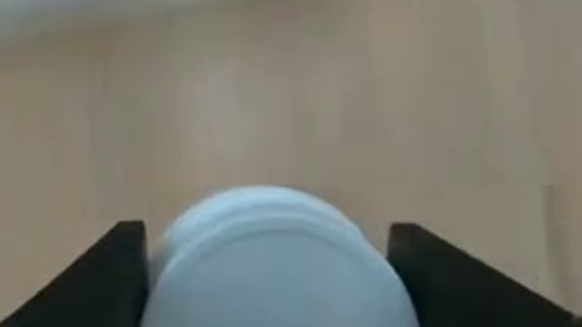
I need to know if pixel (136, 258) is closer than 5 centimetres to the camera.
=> No
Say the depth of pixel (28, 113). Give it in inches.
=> 7.3
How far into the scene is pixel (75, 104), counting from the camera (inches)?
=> 7.4
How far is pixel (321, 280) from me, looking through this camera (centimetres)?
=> 9.0
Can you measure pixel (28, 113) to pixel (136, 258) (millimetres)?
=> 109
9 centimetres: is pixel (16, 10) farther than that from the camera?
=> Yes
